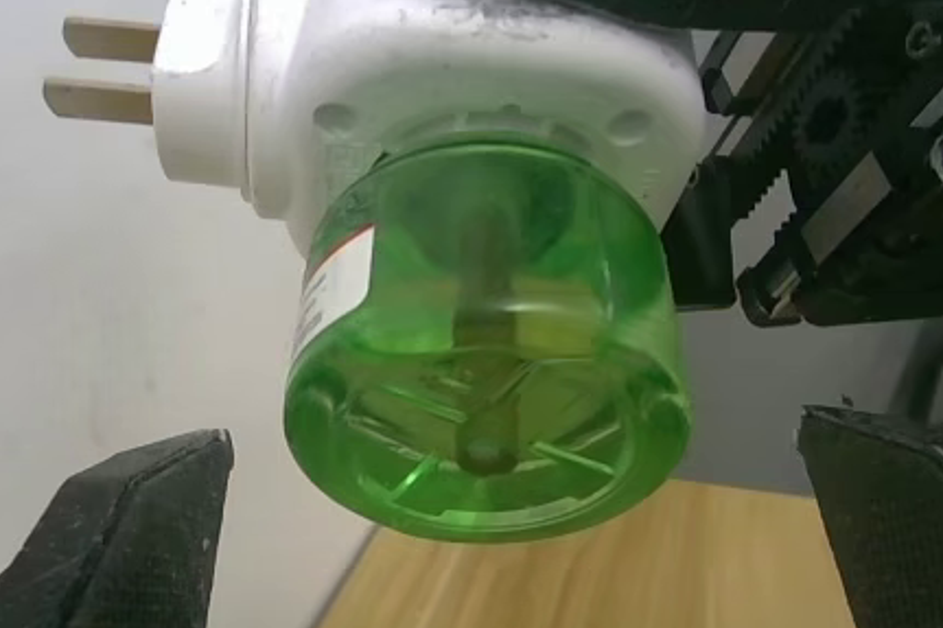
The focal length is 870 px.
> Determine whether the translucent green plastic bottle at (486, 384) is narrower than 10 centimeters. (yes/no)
Yes.
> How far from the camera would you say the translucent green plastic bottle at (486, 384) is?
Around 9.6 centimeters.
